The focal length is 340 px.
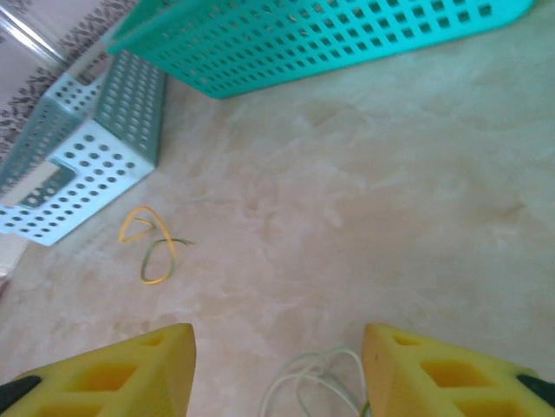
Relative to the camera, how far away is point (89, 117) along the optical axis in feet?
1.00

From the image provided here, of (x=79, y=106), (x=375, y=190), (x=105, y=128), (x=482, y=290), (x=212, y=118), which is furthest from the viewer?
(x=79, y=106)

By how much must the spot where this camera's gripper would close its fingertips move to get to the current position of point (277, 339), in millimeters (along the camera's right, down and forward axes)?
(-1, 31, 86)

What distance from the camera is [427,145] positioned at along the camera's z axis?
187 millimetres

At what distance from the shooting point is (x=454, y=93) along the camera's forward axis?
19.5cm

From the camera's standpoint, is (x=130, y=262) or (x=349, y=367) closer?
(x=349, y=367)

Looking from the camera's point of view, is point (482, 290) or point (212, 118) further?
point (212, 118)

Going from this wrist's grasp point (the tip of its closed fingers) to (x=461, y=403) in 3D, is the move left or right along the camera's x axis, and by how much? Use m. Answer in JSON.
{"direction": "right", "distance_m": 0.031}

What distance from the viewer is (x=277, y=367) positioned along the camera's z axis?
0.17 metres

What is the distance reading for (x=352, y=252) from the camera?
0.18 metres

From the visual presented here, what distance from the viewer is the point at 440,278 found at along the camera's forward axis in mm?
149

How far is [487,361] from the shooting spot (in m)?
0.07

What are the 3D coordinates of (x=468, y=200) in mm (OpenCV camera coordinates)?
(90, -6, 159)

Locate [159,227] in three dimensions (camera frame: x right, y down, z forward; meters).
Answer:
(-0.105, 0.013, 0.303)

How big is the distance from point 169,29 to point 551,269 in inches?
11.01

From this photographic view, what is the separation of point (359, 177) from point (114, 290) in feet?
0.74

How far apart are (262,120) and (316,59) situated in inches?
2.66

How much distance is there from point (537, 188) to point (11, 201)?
0.43m

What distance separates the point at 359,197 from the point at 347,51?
0.12 meters

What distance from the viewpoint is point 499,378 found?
6.3 centimetres

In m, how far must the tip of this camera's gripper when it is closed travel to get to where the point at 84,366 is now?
0.05

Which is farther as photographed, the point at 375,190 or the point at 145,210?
the point at 145,210

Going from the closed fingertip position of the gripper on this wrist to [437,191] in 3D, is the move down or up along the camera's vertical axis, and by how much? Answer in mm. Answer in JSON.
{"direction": "up", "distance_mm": 46}

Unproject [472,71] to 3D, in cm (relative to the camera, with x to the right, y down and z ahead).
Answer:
(11.3, -8.1, 19.5)

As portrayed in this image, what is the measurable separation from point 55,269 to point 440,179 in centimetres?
40.6

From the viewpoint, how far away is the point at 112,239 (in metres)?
0.34

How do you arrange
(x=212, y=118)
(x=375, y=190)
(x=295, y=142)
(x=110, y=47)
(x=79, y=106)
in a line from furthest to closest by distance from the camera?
(x=79, y=106), (x=212, y=118), (x=110, y=47), (x=295, y=142), (x=375, y=190)
